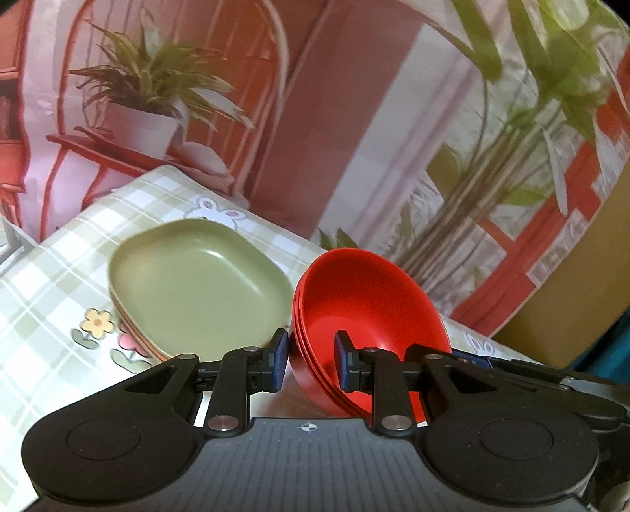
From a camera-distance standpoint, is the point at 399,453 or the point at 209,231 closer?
the point at 399,453

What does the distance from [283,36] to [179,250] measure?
0.281 m

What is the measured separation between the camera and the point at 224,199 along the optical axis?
442 mm

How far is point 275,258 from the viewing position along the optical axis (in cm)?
37.0

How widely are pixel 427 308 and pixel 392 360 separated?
113 millimetres

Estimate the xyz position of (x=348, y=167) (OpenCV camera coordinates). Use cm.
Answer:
(5.4, -13.5, 39.3)

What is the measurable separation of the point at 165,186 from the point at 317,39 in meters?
0.289

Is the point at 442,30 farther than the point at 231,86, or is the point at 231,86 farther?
the point at 231,86

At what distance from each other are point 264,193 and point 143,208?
192 mm

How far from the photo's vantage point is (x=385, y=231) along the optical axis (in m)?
0.445

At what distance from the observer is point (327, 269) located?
0.191 metres

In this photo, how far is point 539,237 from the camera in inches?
14.51

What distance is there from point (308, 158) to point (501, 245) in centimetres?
33.0

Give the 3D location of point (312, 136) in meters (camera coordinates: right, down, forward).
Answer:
(0.004, -0.175, 0.373)

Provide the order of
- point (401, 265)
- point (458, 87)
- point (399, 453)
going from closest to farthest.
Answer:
point (399, 453), point (458, 87), point (401, 265)

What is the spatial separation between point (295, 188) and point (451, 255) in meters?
0.269

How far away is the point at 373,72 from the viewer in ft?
0.965

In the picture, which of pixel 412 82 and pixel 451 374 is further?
pixel 412 82

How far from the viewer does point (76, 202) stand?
43.7cm

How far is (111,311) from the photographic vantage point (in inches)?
8.53

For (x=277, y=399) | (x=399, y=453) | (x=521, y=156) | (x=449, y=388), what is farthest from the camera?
(x=521, y=156)

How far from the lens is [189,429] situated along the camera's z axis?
0.055 meters

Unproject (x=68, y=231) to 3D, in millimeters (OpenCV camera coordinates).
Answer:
(-270, -38, 246)
